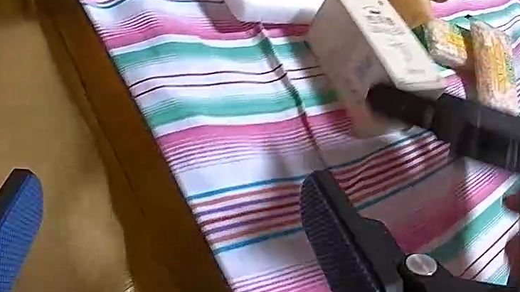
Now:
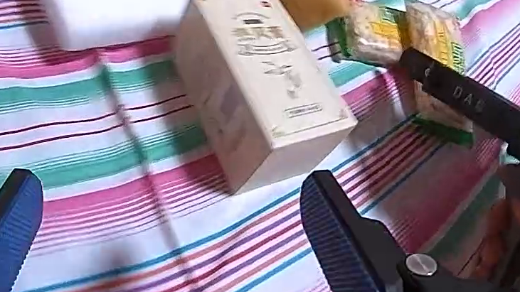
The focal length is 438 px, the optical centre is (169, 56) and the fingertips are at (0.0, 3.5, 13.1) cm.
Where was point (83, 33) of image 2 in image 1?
[254, 8]
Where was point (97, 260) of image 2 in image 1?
[271, 170]
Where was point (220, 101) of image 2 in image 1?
[354, 66]
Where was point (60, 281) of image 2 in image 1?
[244, 183]
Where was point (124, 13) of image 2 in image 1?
[279, 0]
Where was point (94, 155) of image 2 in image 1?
[263, 97]
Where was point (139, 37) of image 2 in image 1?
[287, 20]
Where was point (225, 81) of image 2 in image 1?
[361, 50]
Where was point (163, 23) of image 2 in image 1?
[304, 13]
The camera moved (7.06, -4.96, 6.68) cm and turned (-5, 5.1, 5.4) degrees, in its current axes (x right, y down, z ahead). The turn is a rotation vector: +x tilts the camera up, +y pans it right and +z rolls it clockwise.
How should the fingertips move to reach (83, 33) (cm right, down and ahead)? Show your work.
Match in image 1: (254, 8)
Lens distortion: small
With the camera's turn undone = (254, 8) rotated by (5, -5.1, -5.4) degrees = (208, -36)
Parallax in x = 208 − 83 = 125 px
Pixels from centre = 208 − 169 = 39 px
Depth = (focal length × move right − pixels from centre × move ahead) ÷ parallax = (438 × 7.06 − 39 × 6.68) ÷ 125 = (3092.28 − 260.52) ÷ 125 = 2831.76 ÷ 125 = 22.7 cm
Right of the camera = (x − centre x) × depth ÷ focal length = (83 − 169) × 22.7 ÷ 438 = -4.5 cm
Down from the camera = (y − centre y) × depth ÷ focal length = (33 − 56) × 22.7 ÷ 438 = -1.2 cm
From the fingertips = (right, down, depth) − fingertips = (-4.5, -1.2, 22.7) − (0.0, 3.5, 13.1) = (-4.5, -4.7, 9.6) cm
Between the fingers? no
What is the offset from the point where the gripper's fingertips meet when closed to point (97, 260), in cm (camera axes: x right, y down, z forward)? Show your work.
Match in image 1: (271, 170)
Lens distortion: too large to triangulate
Depth by eye ≈ 17.0 cm
Right of the camera ≈ -3.1 cm
Down from the camera ≈ 8.7 cm
From the fingertips = (right, down, depth) − fingertips = (-3.1, 8.7, 17.0) − (0.0, 3.5, 13.1) = (-3.1, 5.2, 3.9) cm
Between the fingers? no
